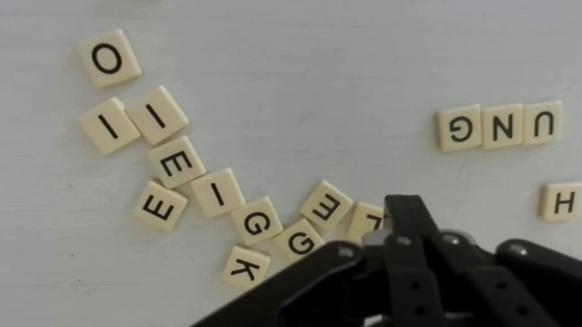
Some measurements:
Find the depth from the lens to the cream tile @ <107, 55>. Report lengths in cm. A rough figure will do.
16 centimeters

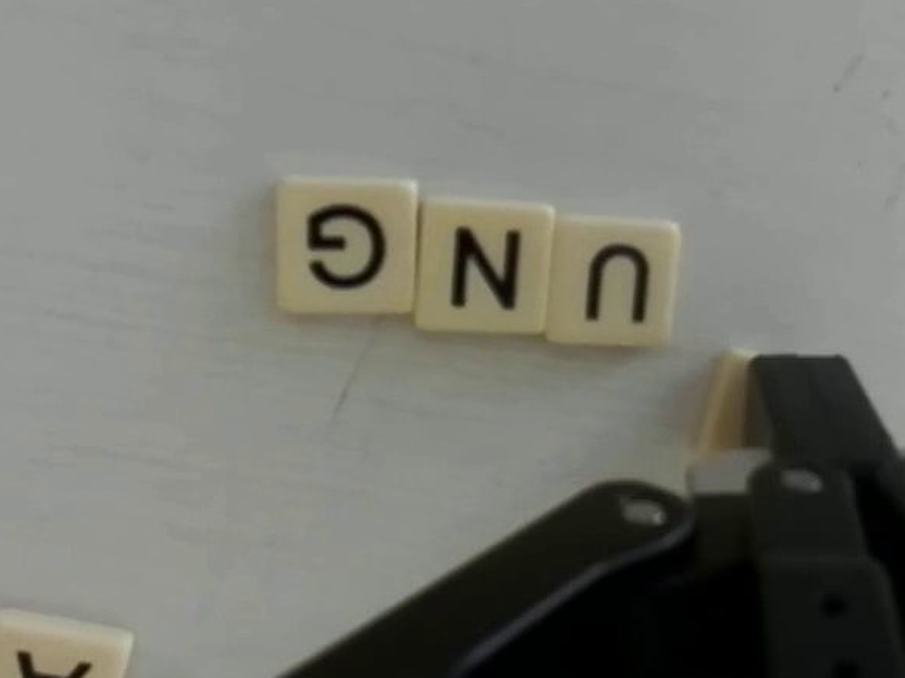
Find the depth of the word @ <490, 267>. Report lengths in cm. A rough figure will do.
16 centimeters

